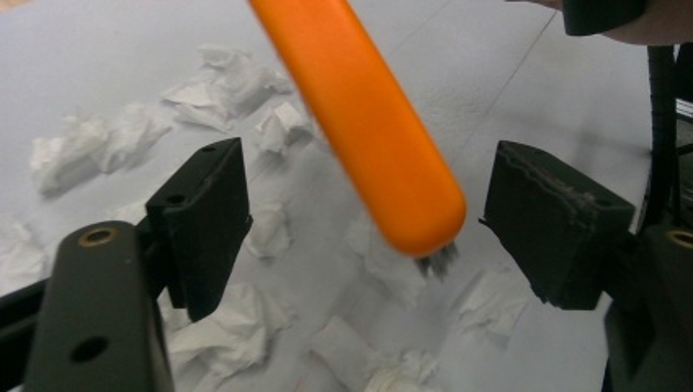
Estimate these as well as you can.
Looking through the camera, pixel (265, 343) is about 15 centimeters away.
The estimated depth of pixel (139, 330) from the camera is 5 centimeters.
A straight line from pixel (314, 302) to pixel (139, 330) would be 12 centimeters long.
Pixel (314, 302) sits 17 centimeters from the camera.
